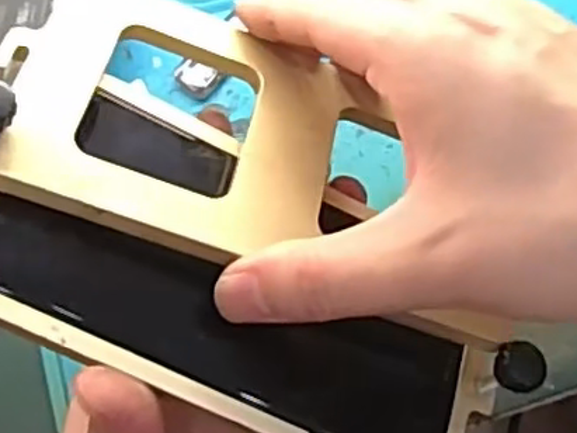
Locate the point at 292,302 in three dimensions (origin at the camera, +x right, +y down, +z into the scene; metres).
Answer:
(0.001, 0.022, 0.216)

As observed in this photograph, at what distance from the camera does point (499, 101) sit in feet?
0.621

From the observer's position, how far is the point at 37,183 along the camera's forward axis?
0.221m

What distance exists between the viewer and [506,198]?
18.8 centimetres

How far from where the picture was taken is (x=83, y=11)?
0.822ft

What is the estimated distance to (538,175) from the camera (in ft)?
0.606

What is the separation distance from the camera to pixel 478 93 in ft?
0.626

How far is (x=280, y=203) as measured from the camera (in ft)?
0.791

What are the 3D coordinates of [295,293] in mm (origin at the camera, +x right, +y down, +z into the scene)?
(2, 19, 215)

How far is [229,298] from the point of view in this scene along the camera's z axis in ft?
0.740

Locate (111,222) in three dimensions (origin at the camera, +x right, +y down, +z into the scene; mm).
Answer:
(-46, 1, 225)

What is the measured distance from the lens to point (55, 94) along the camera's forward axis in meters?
0.236
